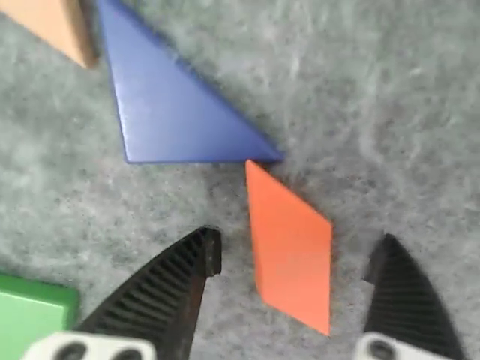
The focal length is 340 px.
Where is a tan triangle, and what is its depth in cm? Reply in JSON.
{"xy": [55, 25], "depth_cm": 8.9}
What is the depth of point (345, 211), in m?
0.117
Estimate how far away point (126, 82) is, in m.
0.094
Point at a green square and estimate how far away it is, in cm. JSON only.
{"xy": [31, 314], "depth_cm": 11.9}
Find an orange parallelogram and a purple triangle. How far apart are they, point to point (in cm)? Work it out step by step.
Orange parallelogram: pixel (289, 244), depth ≈ 11.1 cm
Purple triangle: pixel (168, 113), depth ≈ 9.8 cm
Gap in the image plane ≈ 5.5 cm
Depth gap = 11.1 - 9.8 = 1.3 cm
Straight-line distance = sqrt(gap in the image plane^2 + depth gap^2) = sqrt(5.5^2 + 1.3^2) = 5.7 cm
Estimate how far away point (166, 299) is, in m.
0.088
